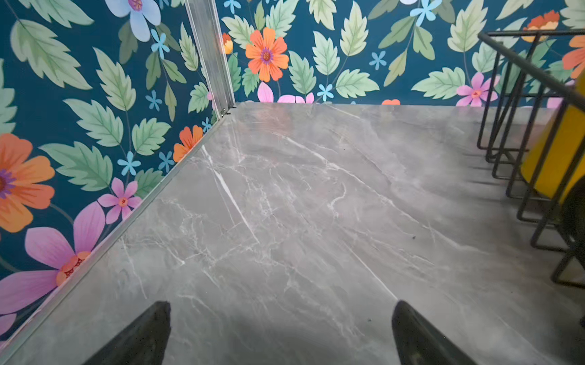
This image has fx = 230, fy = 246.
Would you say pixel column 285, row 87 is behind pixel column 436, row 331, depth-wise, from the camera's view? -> yes
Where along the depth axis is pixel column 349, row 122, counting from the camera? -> 37.2 cm
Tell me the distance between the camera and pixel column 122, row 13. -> 29.1 cm
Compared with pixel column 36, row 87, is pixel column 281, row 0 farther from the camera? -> yes
